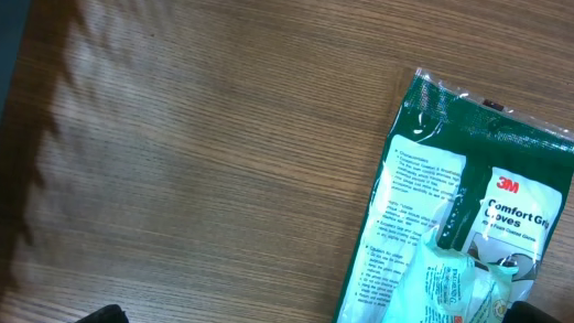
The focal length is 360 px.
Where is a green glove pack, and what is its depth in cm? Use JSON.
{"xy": [476, 169], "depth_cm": 24.1}
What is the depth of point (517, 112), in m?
0.255
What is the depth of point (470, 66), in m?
0.253
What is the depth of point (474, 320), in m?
0.208
